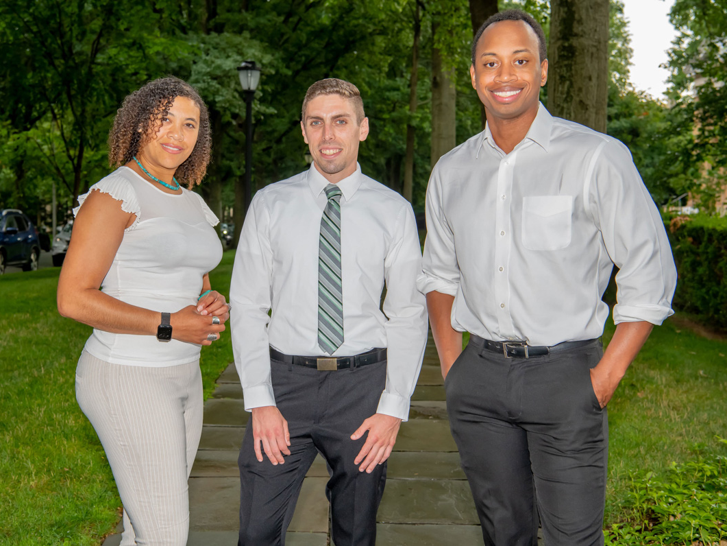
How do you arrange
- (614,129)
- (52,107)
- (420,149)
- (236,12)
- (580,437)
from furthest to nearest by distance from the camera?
1. (420,149)
2. (614,129)
3. (236,12)
4. (52,107)
5. (580,437)

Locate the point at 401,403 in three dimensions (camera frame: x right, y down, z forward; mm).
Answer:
(148, 513, 2837)

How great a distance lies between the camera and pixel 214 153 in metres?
23.6

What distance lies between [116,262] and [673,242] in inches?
515

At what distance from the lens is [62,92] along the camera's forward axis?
18.1 m

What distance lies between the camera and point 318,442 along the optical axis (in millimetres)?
2857

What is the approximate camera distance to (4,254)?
22361 mm

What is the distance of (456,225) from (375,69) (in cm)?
2690

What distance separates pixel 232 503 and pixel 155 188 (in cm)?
251

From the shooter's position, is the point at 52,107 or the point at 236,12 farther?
the point at 236,12

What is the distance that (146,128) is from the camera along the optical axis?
2811mm

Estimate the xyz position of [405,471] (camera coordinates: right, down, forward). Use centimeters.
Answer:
(30, 142, 516)

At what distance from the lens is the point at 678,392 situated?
7492 millimetres

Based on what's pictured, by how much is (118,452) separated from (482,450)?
137 centimetres

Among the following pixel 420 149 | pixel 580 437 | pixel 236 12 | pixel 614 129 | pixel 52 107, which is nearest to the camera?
pixel 580 437

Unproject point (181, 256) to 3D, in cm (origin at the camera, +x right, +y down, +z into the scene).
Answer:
(-69, -6, 273)

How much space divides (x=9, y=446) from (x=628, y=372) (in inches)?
253

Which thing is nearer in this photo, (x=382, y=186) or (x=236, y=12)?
(x=382, y=186)

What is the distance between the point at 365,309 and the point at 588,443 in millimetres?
981

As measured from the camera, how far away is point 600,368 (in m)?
2.58

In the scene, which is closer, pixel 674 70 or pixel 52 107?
pixel 52 107

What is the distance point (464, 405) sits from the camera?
2833 mm

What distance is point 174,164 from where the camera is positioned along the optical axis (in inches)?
112
